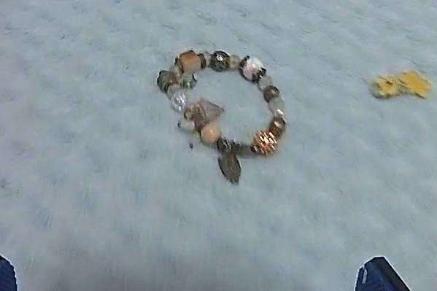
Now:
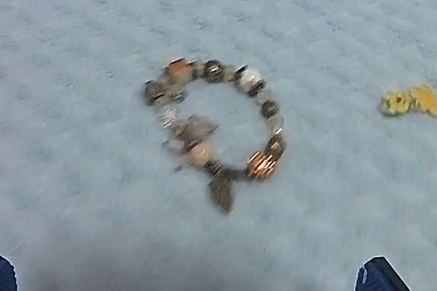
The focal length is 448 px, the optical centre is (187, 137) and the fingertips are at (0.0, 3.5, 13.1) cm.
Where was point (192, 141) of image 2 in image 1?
[201, 122]
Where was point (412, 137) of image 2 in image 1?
[402, 117]
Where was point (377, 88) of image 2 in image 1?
[368, 74]
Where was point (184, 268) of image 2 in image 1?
[196, 233]
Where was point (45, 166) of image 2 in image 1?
[70, 147]
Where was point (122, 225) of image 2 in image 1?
[140, 196]
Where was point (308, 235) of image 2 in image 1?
[308, 203]
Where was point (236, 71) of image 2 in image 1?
[240, 61]
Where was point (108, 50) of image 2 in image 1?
[123, 44]
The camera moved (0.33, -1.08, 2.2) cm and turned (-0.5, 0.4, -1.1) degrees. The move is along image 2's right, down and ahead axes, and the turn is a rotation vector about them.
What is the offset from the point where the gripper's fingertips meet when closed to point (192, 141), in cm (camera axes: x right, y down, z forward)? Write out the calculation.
Same point in image 1: (201, 122)
Lens distortion: small
With the camera's turn undone = (201, 122) rotated by (0.5, -0.4, 1.1) degrees = (198, 118)
Disparity in y = 118 - 141 = -23 px
Pixels from centre = 118 - 137 = -19 px
Depth = (focal length * move down - pixels from centre * move ahead) / disparity = (448 * (-1.08) - (-19) * 2.2) / (-23) = (-483.84 - (-41.8)) / (-23) = -442.04 / (-23) = 19.2 cm
Right of the camera = (x - centre x) * depth / focal length = (192 - 187) * 19.2 / 448 = 0.2 cm
Down from the camera = (y - centre y) * depth / focal length = (141 - 137) * 19.2 / 448 = 0.2 cm
Offset = (right, down, depth) - fingertips = (0.2, 0.2, 19.2) - (0.0, 3.5, 13.1) = (0.2, -3.3, 6.1) cm
Would the fingertips close on that exact spot? no
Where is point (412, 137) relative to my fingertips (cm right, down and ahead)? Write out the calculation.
Same point in image 1: (402, 117)
Lens distortion: too large to triangulate
Depth by eye: about 20.3 cm
Right of the camera: about 11.2 cm
Down from the camera: about 0.0 cm
Offset = (right, down, depth) - fingertips = (11.2, 0.0, 20.3) - (0.0, 3.5, 13.1) = (11.2, -3.5, 7.2) cm
Would the fingertips close on that exact spot? no
